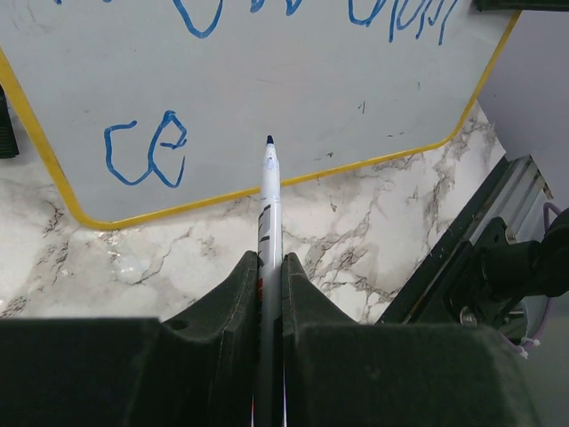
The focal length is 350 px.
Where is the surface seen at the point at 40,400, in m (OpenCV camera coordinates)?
(-0.022, 0.016, 0.030)

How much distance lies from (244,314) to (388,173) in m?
0.33

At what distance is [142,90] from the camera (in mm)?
162

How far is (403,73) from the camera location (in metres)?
0.23

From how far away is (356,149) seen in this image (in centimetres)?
26.0

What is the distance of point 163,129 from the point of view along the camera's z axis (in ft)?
0.60

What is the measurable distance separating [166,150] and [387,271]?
24.3 cm

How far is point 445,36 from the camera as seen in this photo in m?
0.22

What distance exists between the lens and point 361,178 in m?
0.36

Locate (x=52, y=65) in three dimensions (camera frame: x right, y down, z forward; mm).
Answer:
(-95, -62, 140)

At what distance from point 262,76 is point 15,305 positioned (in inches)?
6.97

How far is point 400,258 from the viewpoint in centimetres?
36.1

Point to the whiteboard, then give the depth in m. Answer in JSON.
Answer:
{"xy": [311, 88], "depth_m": 0.204}

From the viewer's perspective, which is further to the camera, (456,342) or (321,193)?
(321,193)

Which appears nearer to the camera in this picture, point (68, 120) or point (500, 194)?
point (68, 120)

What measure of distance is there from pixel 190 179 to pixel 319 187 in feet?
0.47

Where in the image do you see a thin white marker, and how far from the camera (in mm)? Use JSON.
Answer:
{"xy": [269, 191], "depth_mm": 144}

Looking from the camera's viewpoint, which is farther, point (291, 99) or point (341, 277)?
point (341, 277)

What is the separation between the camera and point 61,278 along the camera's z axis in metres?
0.19
